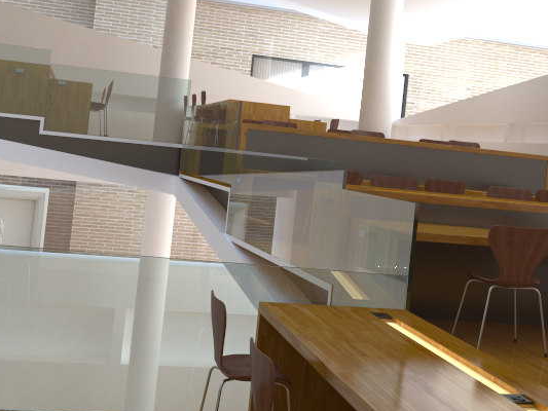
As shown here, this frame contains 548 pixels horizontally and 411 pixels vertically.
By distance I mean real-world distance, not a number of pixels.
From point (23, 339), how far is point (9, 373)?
6.6 inches

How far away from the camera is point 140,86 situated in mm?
10674

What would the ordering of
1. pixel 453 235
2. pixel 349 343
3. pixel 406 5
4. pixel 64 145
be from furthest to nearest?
pixel 406 5 → pixel 64 145 → pixel 453 235 → pixel 349 343

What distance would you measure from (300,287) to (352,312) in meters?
0.32

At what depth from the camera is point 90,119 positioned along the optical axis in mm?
10593

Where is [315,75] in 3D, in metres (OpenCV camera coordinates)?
(0.72, -2.29, 15.90)

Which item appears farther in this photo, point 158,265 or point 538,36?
point 538,36

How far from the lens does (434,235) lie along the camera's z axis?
501cm

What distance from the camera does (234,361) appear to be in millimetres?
4169

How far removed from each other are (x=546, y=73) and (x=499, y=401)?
8787 mm

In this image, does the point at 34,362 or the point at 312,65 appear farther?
the point at 312,65

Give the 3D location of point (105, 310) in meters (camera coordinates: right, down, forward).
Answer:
(-0.80, 0.50, 4.48)

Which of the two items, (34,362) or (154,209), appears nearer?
(34,362)

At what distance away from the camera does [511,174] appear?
8.98m

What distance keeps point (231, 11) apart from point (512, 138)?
594 centimetres

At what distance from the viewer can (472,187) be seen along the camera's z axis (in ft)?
29.2

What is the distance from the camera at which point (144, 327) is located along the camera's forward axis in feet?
14.8

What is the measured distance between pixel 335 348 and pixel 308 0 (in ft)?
39.6

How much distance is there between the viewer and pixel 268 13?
15651 mm

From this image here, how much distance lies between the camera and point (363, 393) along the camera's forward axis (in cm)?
293

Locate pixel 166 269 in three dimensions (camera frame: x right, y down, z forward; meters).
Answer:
(-0.52, 0.31, 4.50)

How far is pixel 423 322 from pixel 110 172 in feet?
22.8

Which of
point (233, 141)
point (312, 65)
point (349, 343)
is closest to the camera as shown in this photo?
point (349, 343)
